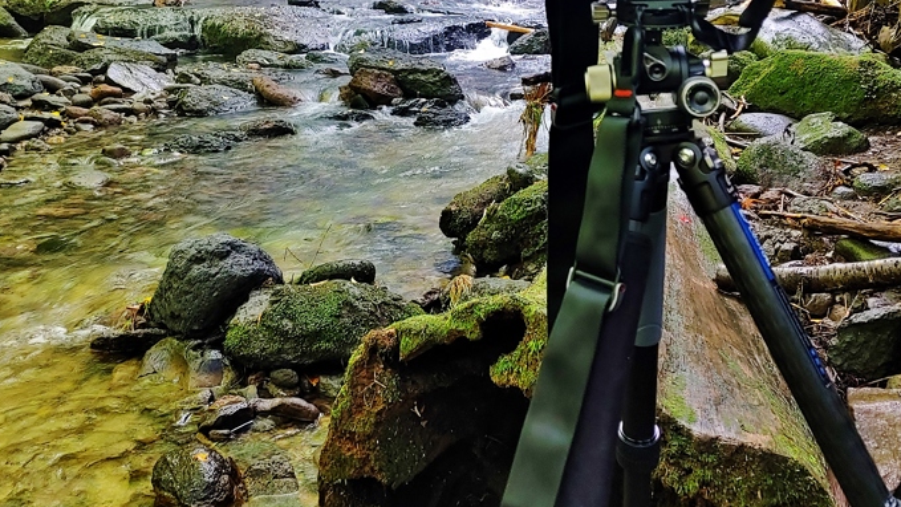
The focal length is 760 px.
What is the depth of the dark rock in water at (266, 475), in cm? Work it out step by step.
Edges: (241, 475), (296, 476)
Actual span ≈ 18.0 cm
Span in pixels = √((296 - 241)² + (476 - 475)²) = 55 px
Distance = focal length · actual span / span in pixels = 760 · 18.0 / 55 = 248.7 cm
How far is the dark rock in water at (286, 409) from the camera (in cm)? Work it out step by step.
Edges: (252, 403), (319, 413)
Actual span ≈ 25.5 cm
Span in pixels = √((319 - 252)² + (413 - 403)²) = 68 px
Distance = focal length · actual span / span in pixels = 760 · 25.5 / 68 = 285.0 cm
